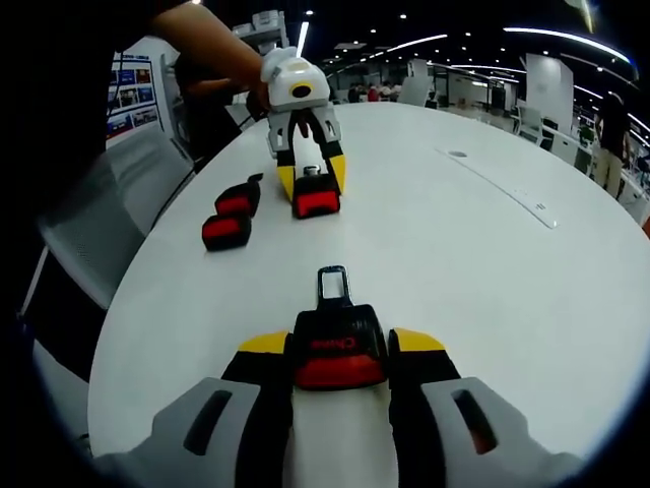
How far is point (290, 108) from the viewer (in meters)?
0.23

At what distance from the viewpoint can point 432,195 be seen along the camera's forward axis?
0.825 feet

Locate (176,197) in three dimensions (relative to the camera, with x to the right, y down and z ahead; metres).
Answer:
(-0.356, -0.095, 0.393)

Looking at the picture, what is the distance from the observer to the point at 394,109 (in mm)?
1021

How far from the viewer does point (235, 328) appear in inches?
5.46

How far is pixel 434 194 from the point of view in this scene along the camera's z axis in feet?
0.83

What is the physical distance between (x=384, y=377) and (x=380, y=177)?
0.903ft

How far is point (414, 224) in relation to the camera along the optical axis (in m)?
0.21

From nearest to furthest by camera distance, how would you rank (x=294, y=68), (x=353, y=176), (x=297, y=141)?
1. (x=294, y=68)
2. (x=353, y=176)
3. (x=297, y=141)

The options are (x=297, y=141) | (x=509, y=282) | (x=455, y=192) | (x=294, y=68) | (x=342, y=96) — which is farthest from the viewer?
(x=342, y=96)

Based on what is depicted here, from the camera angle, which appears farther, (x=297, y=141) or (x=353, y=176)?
(x=297, y=141)

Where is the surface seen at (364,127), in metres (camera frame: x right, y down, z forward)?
(0.106, -0.363, 0.630)

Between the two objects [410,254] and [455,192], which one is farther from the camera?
[455,192]

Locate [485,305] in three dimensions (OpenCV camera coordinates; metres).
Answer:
(0.115, 0.049, 0.124)

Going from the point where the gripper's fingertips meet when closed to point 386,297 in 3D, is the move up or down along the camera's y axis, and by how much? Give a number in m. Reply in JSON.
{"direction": "up", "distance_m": 0.020}

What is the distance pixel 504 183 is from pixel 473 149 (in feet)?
0.65

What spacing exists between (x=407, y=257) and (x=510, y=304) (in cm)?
10.0

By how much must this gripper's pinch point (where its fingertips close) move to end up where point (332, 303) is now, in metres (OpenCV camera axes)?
(-0.003, -0.017, 0.020)

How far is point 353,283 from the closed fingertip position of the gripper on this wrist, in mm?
48

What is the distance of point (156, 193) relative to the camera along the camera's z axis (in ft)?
1.16

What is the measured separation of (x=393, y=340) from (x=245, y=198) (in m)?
0.22

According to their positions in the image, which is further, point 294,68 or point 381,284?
point 294,68

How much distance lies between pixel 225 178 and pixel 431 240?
412mm

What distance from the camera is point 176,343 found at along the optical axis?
127mm

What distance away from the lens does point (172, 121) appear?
1676 millimetres

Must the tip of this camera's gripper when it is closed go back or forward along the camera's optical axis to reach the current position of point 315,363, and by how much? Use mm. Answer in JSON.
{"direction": "back", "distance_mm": 34}

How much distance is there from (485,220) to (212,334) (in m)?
0.29
